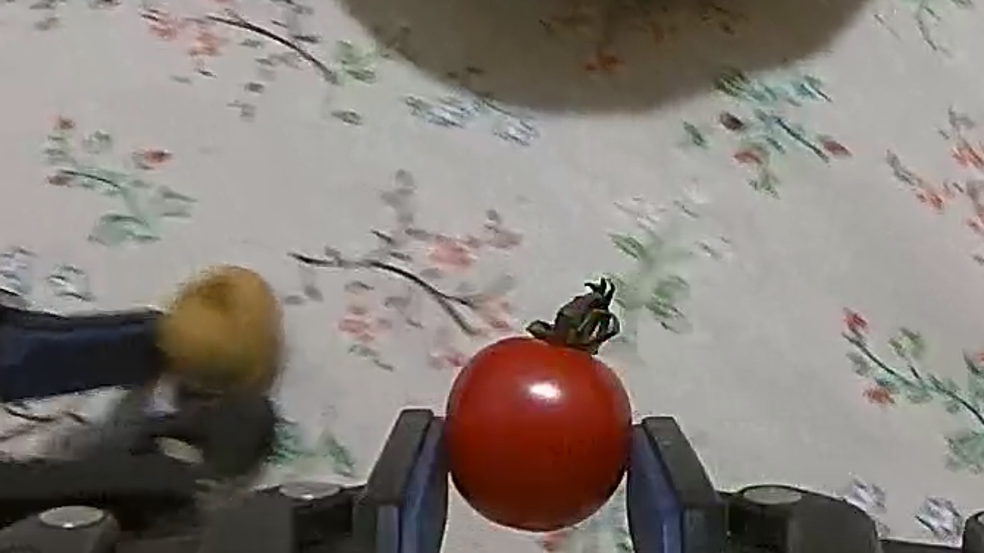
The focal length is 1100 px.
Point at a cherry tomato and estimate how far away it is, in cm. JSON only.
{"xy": [539, 433], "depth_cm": 13.8}
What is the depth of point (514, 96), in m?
0.292
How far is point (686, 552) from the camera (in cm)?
10.2
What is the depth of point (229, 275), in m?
0.240
